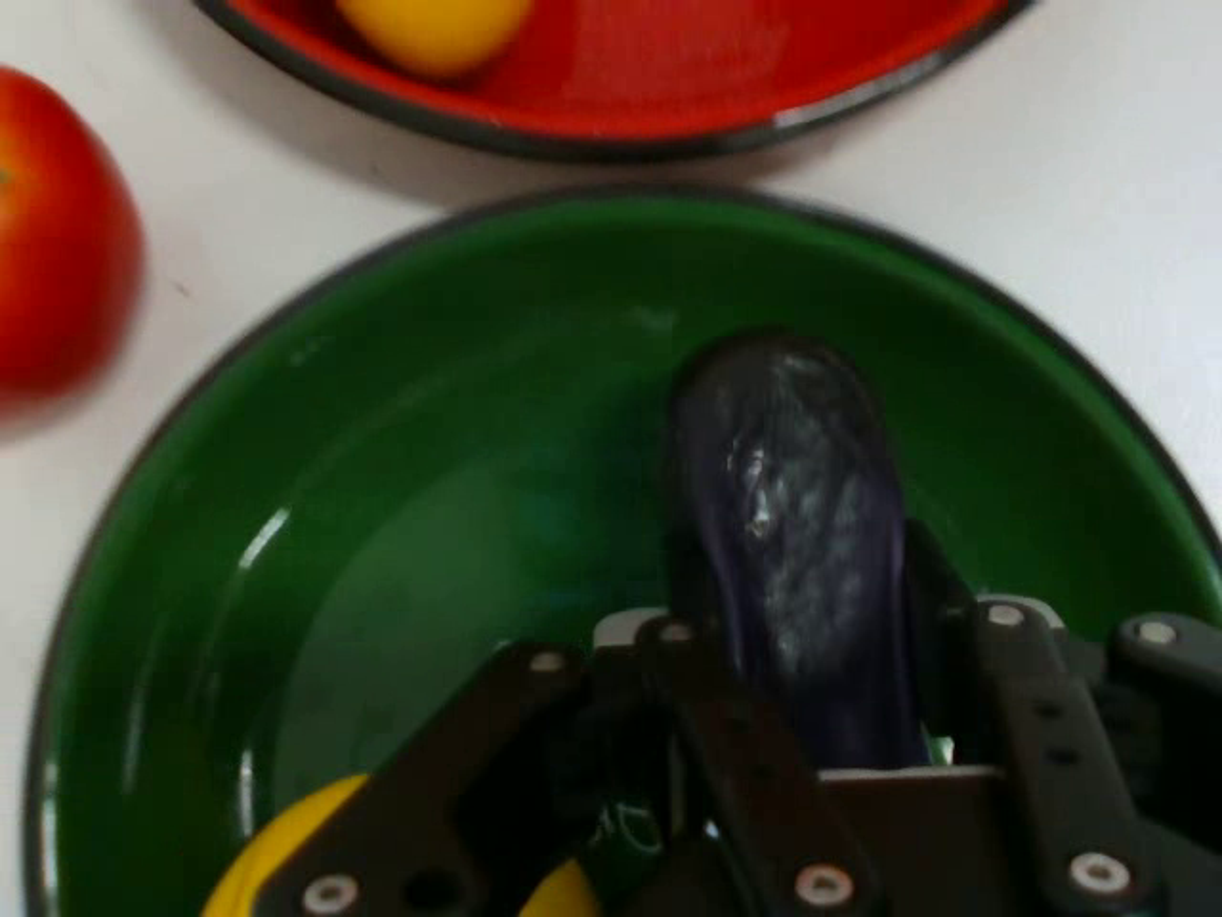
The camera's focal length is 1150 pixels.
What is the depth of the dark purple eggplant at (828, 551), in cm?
18.3
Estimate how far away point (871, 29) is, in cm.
25.2
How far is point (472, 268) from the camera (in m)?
0.22
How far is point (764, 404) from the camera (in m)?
0.19
